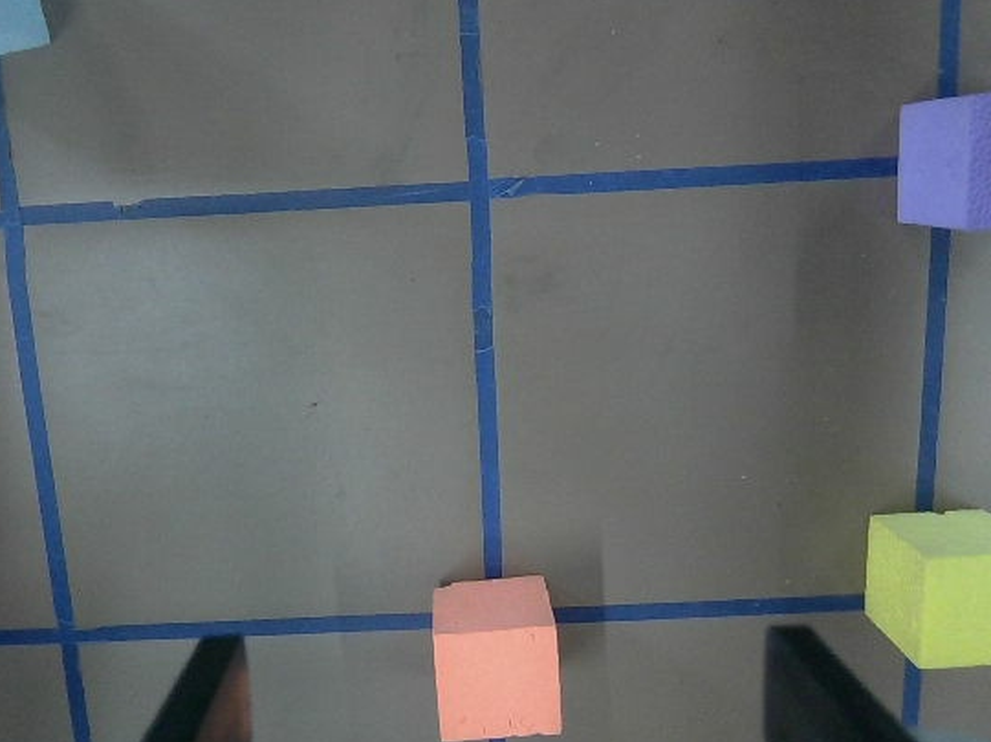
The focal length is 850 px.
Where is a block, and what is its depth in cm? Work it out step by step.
Pixel: (497, 658)
Edges: (490, 580), (502, 738)
Size in pixels = √((502 − 490)² + (738 − 580)²) = 158 px
Real size ≈ 7.8 cm
Depth = focal length × real size / size in pixels = 850 × 7.8 / 158 = 42.0 cm
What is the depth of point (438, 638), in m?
0.420
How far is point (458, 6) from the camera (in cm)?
42.2
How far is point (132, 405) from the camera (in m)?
0.462
